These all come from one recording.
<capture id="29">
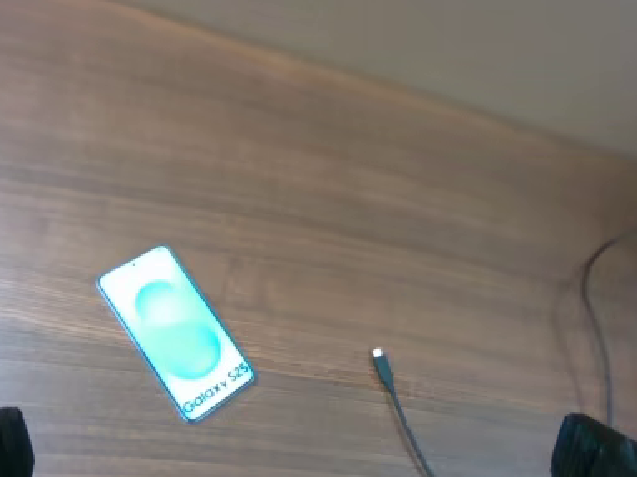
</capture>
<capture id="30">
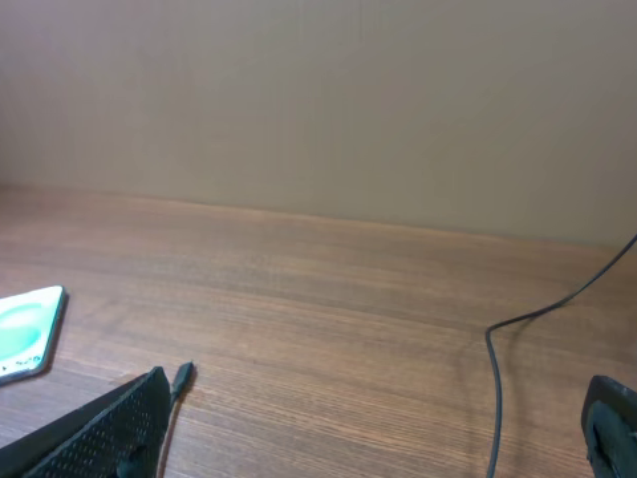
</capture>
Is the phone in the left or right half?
left

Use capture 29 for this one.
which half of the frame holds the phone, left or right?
left

